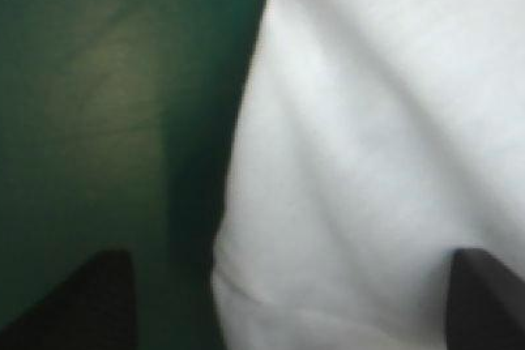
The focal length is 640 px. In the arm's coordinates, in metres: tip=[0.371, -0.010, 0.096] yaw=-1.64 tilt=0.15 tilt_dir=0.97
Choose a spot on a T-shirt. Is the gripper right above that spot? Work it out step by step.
T-shirt: at (465, 80)
Going straight down, the gripper lands at: (301, 279)
Offset right in the picture ≈ 0.029 m
Offset up in the picture ≈ 0.039 m
Picture right, in the arm's axes = (cos(yaw), sin(yaw)) = (cos(-1.64), sin(-1.64)) = (-0.069, -0.998)
Picture up, in the arm's axes = (-sin(yaw), cos(yaw)) = (0.998, -0.069)
Move = offset right · picture right + offset up · picture up = 0.029 · (-0.069, -0.998) + 0.039 · (0.998, -0.069) = (0.037, -0.032) m
Target = tip + move = (0.371, -0.010) + (0.037, -0.032) = (0.408, -0.042) m
Length of the move = √(0.037² + (-0.032)²) = 0.049 m
Lined up (within 0.02 m)? 0.049 ≥ 0.02, so no
